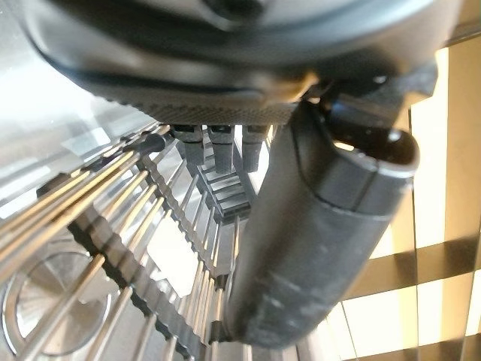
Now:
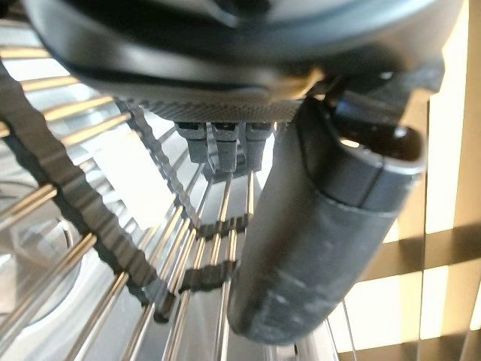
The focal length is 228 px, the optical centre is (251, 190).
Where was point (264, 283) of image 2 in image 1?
on the gripper
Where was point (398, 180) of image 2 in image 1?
on the gripper
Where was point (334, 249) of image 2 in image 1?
on the gripper
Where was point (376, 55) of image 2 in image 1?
on the gripper
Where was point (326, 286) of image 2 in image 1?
on the gripper
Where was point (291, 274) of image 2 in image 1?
on the gripper
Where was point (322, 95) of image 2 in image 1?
on the gripper
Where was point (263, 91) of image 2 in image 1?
on the gripper
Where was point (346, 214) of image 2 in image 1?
on the gripper
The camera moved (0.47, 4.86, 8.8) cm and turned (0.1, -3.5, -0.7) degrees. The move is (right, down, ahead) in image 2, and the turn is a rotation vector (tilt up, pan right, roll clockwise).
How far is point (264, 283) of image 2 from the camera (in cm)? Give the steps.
Match in image 1: it moves with the camera, so can't triangulate
Depth ≈ 6.3 cm
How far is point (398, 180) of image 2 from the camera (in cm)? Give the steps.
Match in image 1: it moves with the camera, so can't triangulate
Depth ≈ 4.2 cm
